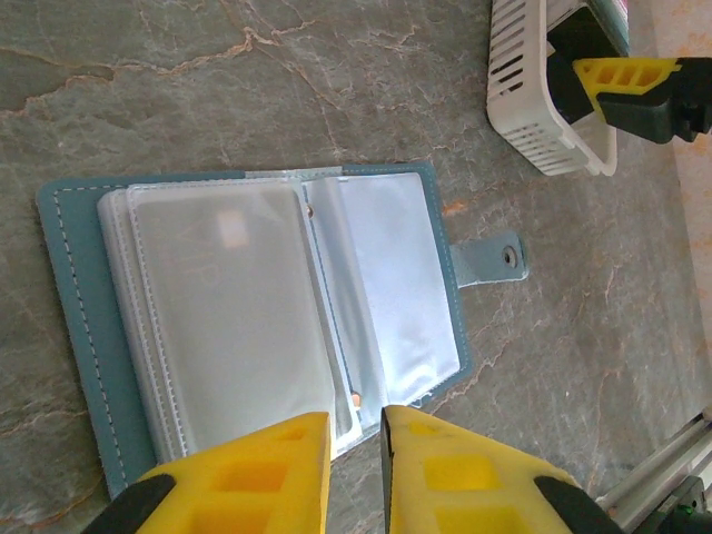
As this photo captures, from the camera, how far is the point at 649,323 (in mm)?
422

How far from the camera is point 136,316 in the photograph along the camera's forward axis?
0.110 metres

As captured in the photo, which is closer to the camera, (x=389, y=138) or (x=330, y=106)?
(x=330, y=106)

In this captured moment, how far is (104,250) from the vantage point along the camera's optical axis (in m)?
0.112

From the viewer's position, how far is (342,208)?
162 mm

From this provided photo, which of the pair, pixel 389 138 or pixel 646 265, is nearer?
pixel 389 138

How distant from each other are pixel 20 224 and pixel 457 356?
17.1 cm

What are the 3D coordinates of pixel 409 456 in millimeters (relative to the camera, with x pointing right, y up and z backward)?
(9, -30, -69)

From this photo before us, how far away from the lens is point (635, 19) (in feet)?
1.831

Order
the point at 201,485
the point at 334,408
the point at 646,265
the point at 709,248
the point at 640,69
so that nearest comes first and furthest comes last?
the point at 201,485 < the point at 334,408 < the point at 640,69 < the point at 646,265 < the point at 709,248

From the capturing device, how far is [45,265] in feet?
0.358

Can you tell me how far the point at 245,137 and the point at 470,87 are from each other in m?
0.163

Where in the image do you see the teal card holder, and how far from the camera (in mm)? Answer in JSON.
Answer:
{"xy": [78, 335], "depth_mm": 107}

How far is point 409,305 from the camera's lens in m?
0.183

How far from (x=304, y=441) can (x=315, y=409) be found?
0.068 m

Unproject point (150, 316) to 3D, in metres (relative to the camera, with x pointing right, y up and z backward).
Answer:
(-0.051, -0.012, -0.112)

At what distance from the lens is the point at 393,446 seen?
72 millimetres

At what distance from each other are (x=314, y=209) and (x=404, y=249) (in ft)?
0.166
